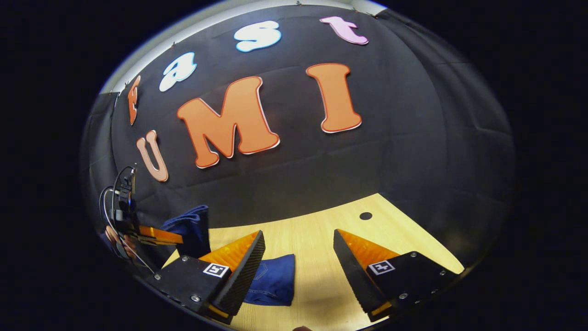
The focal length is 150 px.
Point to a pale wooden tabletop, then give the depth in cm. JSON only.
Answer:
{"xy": [317, 239], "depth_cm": 48.8}

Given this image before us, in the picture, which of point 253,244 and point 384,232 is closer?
point 253,244

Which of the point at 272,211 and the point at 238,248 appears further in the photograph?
the point at 272,211

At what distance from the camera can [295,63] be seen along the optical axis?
44.1cm

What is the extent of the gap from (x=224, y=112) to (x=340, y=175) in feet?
1.835

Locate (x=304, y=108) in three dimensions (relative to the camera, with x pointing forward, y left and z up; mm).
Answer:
(513, -36, 257)

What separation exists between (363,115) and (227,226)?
0.892m

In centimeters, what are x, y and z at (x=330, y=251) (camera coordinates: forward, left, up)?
(41.3, -11.6, -30.9)

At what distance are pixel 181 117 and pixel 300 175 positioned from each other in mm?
616

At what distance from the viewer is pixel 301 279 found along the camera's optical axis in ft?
1.041

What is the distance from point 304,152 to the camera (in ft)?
1.876

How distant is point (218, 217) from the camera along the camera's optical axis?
0.662 meters

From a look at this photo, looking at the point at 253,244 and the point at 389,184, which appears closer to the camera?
the point at 253,244

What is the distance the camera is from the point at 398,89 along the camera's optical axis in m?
0.445

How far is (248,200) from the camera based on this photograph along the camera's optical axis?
0.634 m

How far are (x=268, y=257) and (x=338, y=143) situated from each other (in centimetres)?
56.0

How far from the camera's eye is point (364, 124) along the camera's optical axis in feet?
1.756

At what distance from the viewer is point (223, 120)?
1.655 ft
